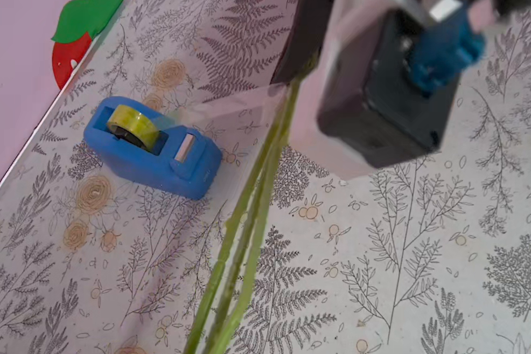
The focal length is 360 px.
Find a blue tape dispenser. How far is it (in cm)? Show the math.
Position in the image: (159, 155)
Edge pixels: (90, 120), (212, 179)
Apparent span = √((212 − 90)² + (179 − 120)²) = 136 px
True span ≈ 12.5 cm
Depth = focal length × true span / apparent span = 360 × 12.5 / 136 = 33.1 cm
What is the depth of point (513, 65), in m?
0.307
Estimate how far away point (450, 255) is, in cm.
27.0
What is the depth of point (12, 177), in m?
0.396
